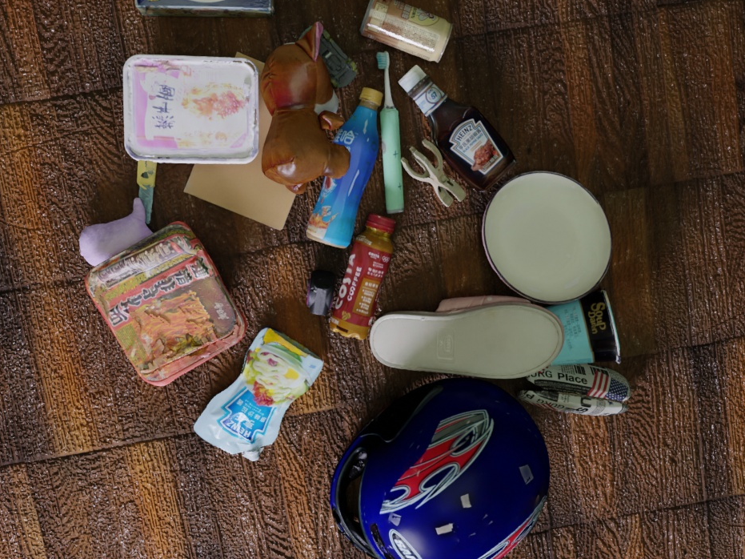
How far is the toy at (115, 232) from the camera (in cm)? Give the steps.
Endpoints: (79, 252), (145, 214)
Actual span ≈ 10.5 cm
Span in the image = √((145 - 79)² + (252 - 214)²) = 76 px
Focal length ≈ 730 px
Distance from the camera = focal length × actual span / span in the image = 730 × 10.5 / 76 = 100.9 cm
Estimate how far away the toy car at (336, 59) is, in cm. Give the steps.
Endpoints: (321, 35), (356, 76)
Actual span ≈ 7.4 cm
Span in the image = √((356 - 321)² + (76 - 35)²) = 54 px
Distance from the camera = focal length × actual span / span in the image = 730 × 7.4 / 54 = 100.0 cm
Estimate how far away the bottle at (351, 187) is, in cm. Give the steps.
Endpoints: (373, 89), (325, 245)
Actual span ≈ 22.4 cm
Span in the image = √((373 - 325)² + (245 - 89)²) = 163 px
Distance from the camera = focal length × actual span / span in the image = 730 × 22.4 / 163 = 100.3 cm
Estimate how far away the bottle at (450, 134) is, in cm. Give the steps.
Endpoints: (407, 71), (499, 178)
Actual span ≈ 19.6 cm
Span in the image = √((499 - 407)² + (178 - 71)²) = 141 px
Distance from the camera = focal length × actual span / span in the image = 730 × 19.6 / 141 = 101.5 cm
